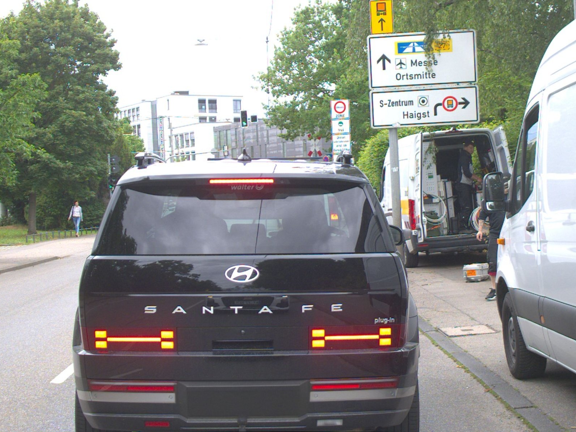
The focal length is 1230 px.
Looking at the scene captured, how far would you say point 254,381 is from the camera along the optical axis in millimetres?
5942

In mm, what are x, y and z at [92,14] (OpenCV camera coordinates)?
(-9597, -9838, 60473)

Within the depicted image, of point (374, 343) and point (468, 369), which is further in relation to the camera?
point (468, 369)

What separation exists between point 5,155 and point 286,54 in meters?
27.5

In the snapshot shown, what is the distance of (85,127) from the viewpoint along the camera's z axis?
2281 inches

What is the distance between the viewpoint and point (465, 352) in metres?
11.7

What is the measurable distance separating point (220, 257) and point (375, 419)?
123cm

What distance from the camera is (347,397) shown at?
604 cm

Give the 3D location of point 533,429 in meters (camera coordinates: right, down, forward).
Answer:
(1.60, 1.38, 8.04)

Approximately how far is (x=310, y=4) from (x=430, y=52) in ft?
132

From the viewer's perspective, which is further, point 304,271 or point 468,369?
point 468,369

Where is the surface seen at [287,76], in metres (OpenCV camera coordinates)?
(-0.02, -6.96, 62.10)

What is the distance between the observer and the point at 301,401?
6.10 m

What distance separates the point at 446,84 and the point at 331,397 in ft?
56.8

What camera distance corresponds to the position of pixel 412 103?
22907mm

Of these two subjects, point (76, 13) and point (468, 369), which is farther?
point (76, 13)

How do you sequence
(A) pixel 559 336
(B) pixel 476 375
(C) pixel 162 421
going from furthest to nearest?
(B) pixel 476 375, (A) pixel 559 336, (C) pixel 162 421

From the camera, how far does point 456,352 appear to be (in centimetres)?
1174

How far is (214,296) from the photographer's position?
566 cm

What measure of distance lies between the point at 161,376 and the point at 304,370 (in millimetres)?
702

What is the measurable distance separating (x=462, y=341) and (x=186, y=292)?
7.13 metres

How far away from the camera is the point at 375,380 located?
610 cm

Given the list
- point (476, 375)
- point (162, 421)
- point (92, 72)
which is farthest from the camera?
point (92, 72)
